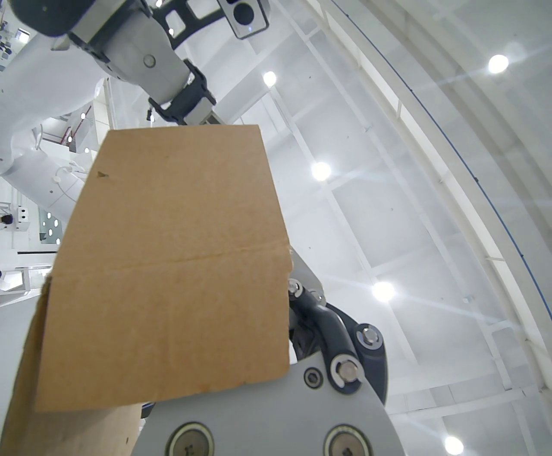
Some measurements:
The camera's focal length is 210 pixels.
**Question:** From the camera, how far is the spot at [470, 377] in metres? A rough figure will do.
**Answer:** about 3.5 metres

**Question:** Determine whether the spot at [195, 48] or the spot at [490, 224] is closer to the camera.
**Answer:** the spot at [490, 224]

**Question:** What's the camera's distance to the spot at [432, 144] in metres? A rough figure will do.
**Answer:** about 3.8 metres

**Question:** Would you say the spot at [126, 39] is behind the spot at [311, 25], depth-wise, from the camera's view?
**Answer:** no

